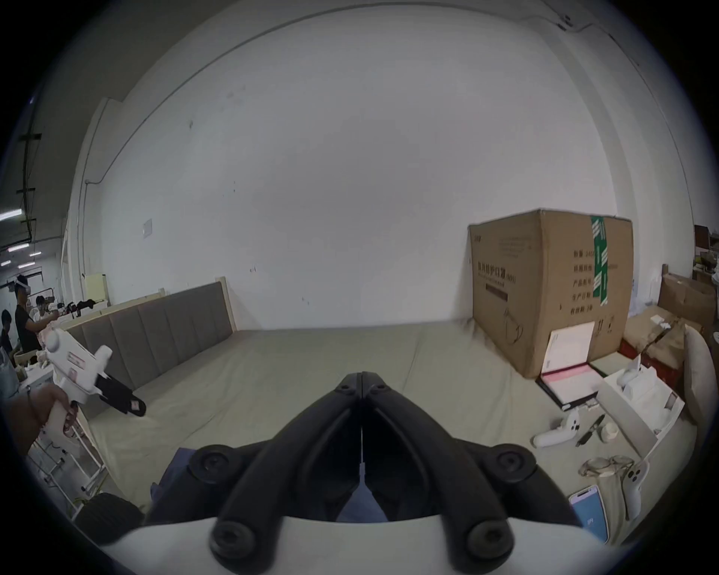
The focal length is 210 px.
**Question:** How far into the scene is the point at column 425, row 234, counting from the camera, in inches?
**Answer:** Looks like 40.3 in.

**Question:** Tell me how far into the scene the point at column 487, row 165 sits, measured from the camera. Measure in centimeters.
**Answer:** Roughly 88.3 cm.

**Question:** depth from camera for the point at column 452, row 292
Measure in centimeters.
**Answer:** Maybe 105.5 cm.

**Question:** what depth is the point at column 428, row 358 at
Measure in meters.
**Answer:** 0.724 m from the camera.

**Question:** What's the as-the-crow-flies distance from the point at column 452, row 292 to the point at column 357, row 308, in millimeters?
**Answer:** ~522 mm

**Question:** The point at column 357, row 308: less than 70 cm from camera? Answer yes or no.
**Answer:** no

